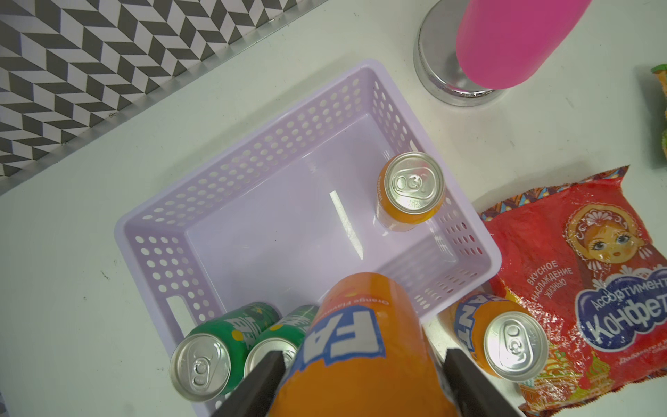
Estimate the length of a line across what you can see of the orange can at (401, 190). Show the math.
Real size ≈ 6.0 cm
Opposite edges: (376, 190), (444, 192)
Apparent size = √((444 − 376)² + (192 − 190)²) = 68 px
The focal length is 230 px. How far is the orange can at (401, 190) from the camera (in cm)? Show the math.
Distance = focal length × real size ÷ apparent size = 230 × 6.0 ÷ 68 = 20.3 cm
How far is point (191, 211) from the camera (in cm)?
30.4
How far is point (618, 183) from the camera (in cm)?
28.7
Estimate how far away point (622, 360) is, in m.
0.25
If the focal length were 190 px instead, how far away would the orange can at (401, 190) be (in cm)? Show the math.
Distance = focal length × real size ÷ apparent size = 190 × 6.0 ÷ 68 = 16.8 cm
